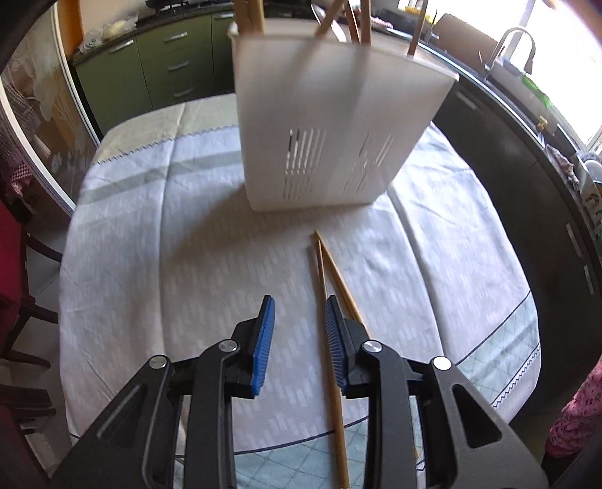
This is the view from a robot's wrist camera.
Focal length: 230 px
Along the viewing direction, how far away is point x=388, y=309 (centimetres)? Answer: 18.4 centimetres
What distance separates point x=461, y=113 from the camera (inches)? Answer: 21.7 inches
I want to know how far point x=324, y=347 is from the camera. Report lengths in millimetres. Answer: 165 millimetres
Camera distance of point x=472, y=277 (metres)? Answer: 0.209 metres
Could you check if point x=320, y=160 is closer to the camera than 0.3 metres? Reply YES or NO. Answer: YES
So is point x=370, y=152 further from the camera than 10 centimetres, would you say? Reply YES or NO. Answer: YES
